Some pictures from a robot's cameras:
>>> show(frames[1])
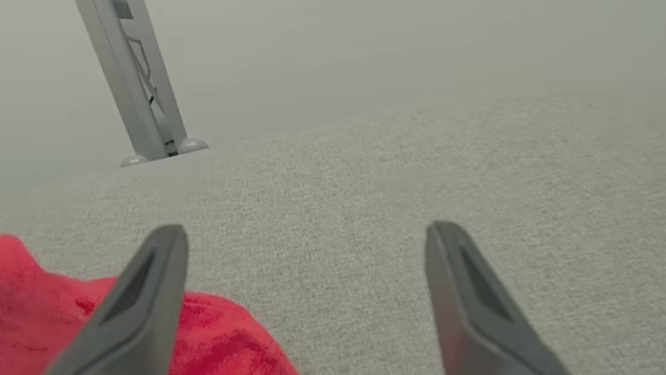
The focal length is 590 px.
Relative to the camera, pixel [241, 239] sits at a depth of 31 centimetres.
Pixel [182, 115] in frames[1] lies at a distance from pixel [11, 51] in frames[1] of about 20 centimetres.
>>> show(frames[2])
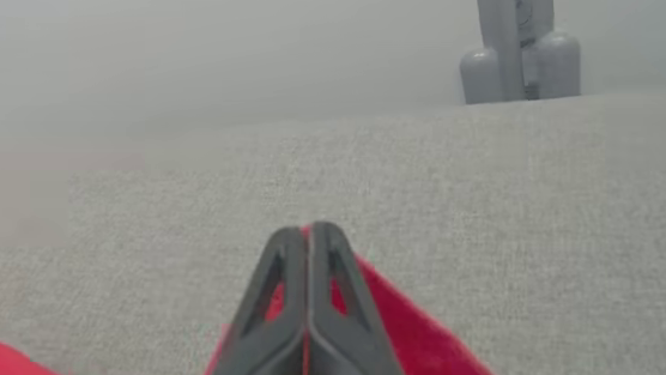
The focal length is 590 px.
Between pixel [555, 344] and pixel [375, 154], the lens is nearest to pixel [555, 344].
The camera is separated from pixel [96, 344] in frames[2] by 27 centimetres.
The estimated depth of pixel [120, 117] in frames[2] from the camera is 77 centimetres.
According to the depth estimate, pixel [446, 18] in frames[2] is 57 centimetres from the camera.
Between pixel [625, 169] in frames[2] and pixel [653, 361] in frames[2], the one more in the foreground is pixel [653, 361] in frames[2].
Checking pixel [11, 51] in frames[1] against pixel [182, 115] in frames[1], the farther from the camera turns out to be pixel [182, 115] in frames[1].
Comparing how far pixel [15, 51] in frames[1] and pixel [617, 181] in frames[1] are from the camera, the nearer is pixel [617, 181] in frames[1].
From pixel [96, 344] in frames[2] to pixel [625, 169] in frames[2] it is 25 centimetres.
